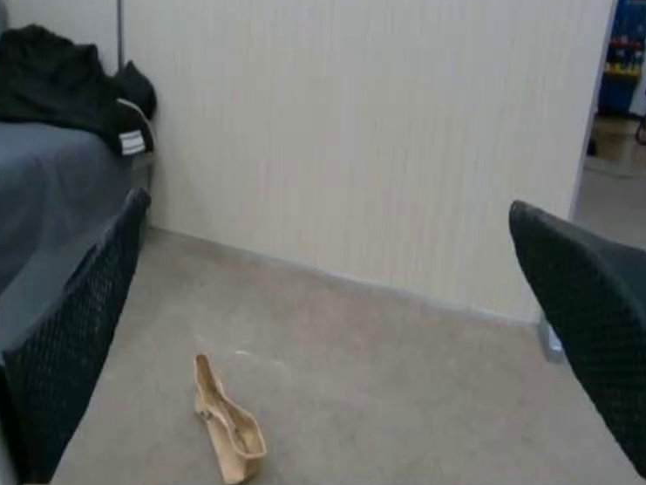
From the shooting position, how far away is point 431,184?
3.869 ft

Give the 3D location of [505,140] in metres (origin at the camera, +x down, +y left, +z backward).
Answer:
(-0.198, -0.468, -1.116)

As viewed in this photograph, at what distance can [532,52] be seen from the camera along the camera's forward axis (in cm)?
105.8

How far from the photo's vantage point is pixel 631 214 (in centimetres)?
225.3

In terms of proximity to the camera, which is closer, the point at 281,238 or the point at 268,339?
the point at 268,339

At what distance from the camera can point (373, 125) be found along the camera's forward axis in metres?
1.18

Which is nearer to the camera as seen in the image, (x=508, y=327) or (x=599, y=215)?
(x=508, y=327)

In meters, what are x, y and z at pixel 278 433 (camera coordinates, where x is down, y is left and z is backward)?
(0.256, 0.079, -0.768)

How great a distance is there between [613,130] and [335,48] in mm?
5390

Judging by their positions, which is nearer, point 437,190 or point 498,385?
point 498,385

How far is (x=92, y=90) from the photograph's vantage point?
1183mm

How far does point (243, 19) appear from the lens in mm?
1181

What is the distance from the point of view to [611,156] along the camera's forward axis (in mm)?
3704

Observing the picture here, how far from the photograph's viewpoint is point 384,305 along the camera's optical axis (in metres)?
1.19

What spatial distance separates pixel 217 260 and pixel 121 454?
2.073ft

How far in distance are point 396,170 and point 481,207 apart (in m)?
0.24

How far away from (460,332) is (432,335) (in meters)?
0.08
